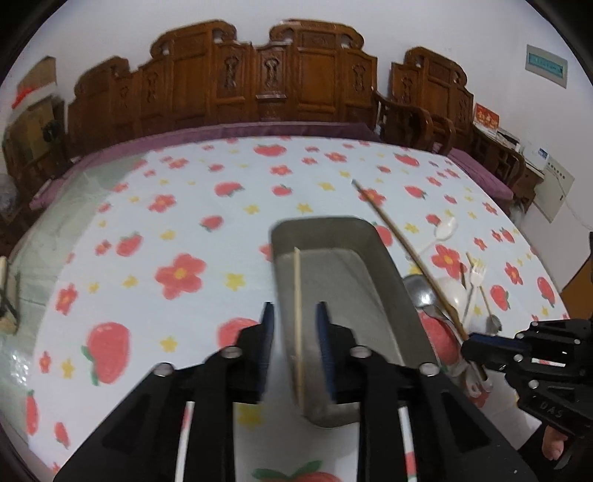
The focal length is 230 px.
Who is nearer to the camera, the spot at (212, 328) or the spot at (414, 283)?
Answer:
the spot at (212, 328)
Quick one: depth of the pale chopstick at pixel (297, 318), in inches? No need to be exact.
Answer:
~9 inches
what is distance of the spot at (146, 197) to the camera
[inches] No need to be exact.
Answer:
~15 inches
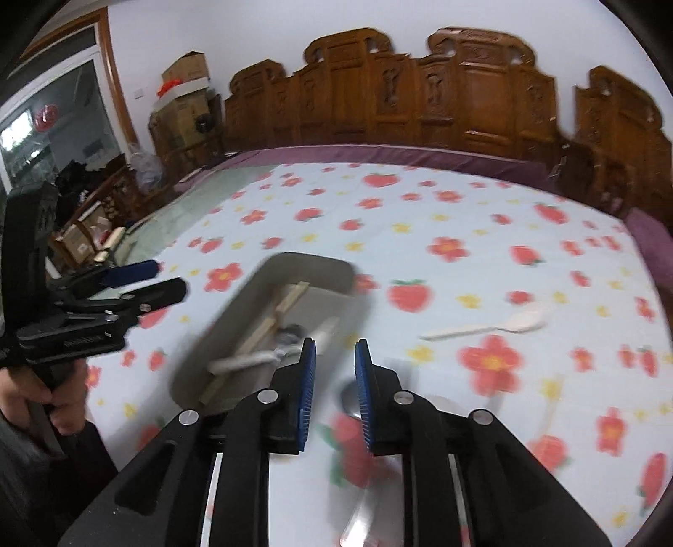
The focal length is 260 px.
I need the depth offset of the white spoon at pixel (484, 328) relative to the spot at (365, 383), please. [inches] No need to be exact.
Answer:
~6 inches
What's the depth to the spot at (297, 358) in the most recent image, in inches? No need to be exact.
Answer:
~10 inches
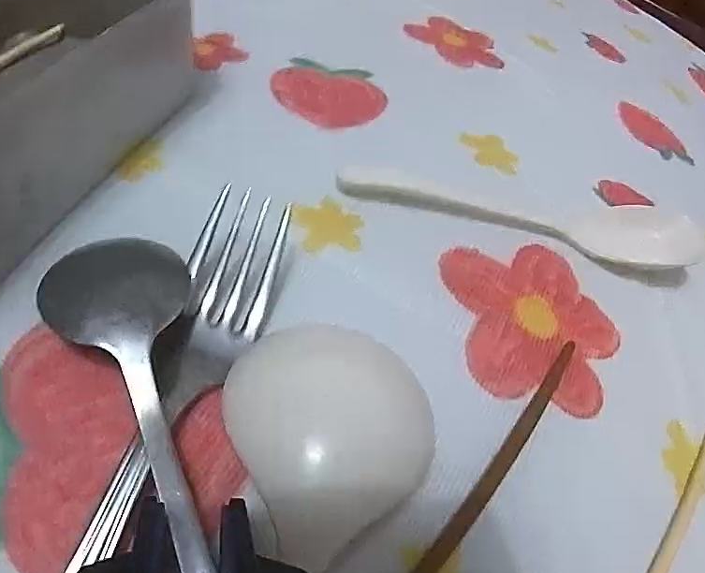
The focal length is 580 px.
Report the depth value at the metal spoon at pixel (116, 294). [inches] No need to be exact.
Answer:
~6 inches
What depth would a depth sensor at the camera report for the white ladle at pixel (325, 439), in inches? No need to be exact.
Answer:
~5 inches
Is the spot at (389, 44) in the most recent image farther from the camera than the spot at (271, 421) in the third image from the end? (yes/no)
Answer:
yes
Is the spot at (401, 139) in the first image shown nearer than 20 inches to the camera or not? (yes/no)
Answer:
no
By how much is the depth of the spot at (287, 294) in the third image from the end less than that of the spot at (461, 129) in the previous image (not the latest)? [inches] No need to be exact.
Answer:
27 inches
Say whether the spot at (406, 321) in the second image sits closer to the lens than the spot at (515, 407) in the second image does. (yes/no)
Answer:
no
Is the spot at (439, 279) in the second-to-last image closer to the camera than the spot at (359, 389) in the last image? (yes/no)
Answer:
no
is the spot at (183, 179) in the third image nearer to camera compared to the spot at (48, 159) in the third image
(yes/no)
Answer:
no
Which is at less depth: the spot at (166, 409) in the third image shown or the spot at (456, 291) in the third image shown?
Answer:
the spot at (166, 409) in the third image shown
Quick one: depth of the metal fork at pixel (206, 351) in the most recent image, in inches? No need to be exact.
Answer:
~6 inches
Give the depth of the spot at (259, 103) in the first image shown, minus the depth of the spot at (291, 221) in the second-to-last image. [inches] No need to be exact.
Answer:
22 inches
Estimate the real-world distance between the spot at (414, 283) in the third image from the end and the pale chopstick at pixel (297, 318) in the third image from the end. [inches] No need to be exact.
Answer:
~6 inches
